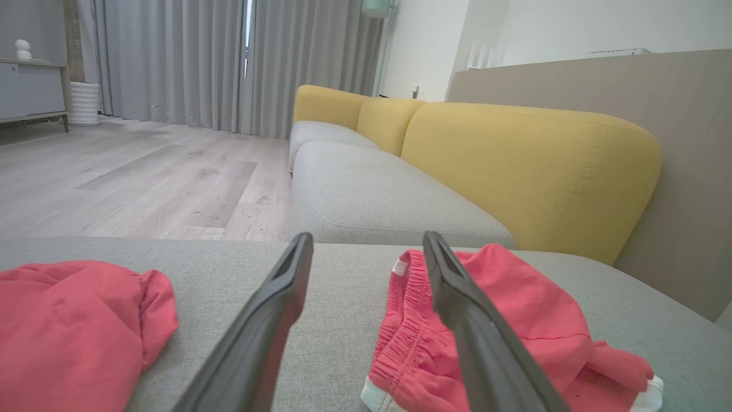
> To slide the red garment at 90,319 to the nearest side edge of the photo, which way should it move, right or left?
left
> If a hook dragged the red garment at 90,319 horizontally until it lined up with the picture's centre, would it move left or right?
right
